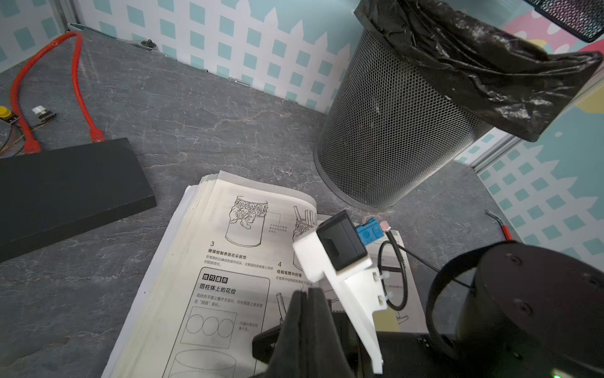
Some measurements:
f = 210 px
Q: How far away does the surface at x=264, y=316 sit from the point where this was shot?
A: 235 mm
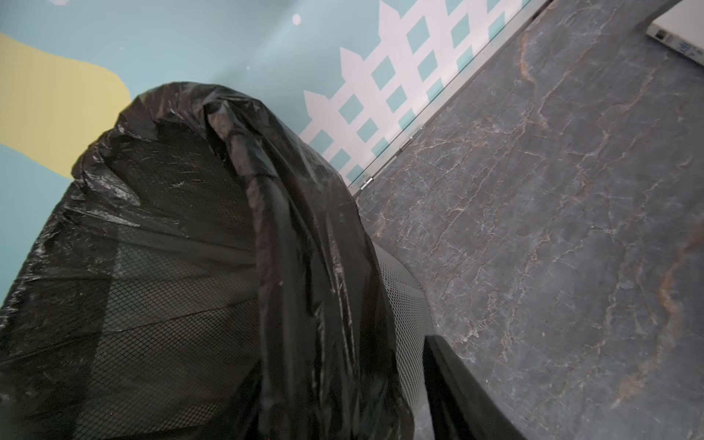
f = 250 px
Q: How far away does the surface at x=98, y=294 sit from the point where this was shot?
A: 186 mm
